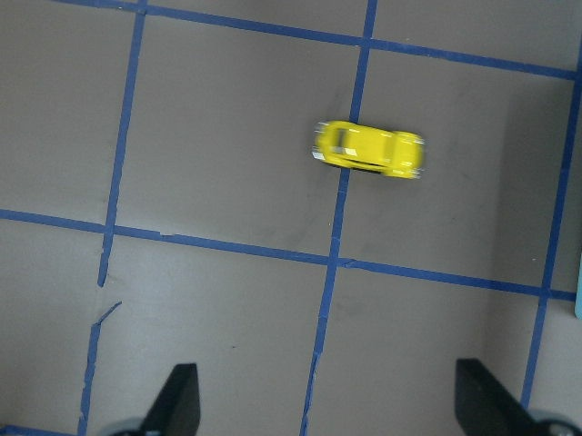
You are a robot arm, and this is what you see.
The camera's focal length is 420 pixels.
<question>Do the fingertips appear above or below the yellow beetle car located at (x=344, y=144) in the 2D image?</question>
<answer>Below.</answer>
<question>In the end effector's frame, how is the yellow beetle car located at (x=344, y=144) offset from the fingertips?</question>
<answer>40 millimeters right, 108 millimeters up, 290 millimeters forward.</answer>
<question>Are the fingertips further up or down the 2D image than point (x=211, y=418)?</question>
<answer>Up.</answer>
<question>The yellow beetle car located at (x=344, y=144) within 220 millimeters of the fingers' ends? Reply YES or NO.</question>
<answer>NO.</answer>
